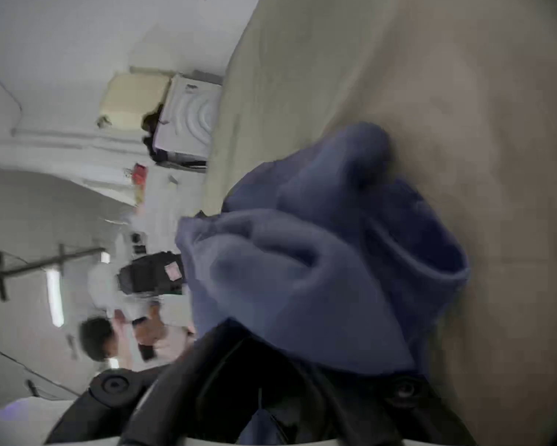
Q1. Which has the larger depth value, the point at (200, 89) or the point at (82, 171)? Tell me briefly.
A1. The point at (82, 171) is more distant.

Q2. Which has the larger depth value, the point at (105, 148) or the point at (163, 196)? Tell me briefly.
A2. The point at (105, 148) is more distant.

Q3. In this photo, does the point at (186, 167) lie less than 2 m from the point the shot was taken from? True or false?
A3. true

